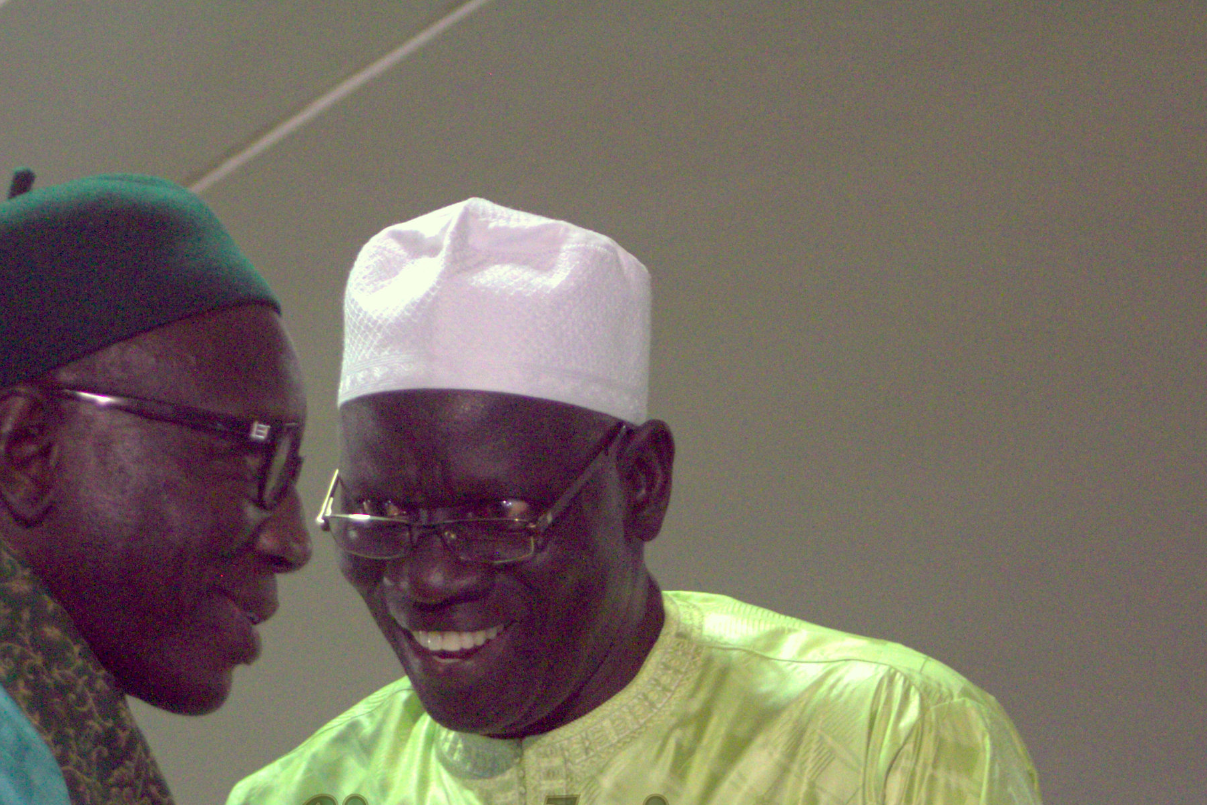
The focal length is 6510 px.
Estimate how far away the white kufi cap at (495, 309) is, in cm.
358.0
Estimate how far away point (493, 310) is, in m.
3.520
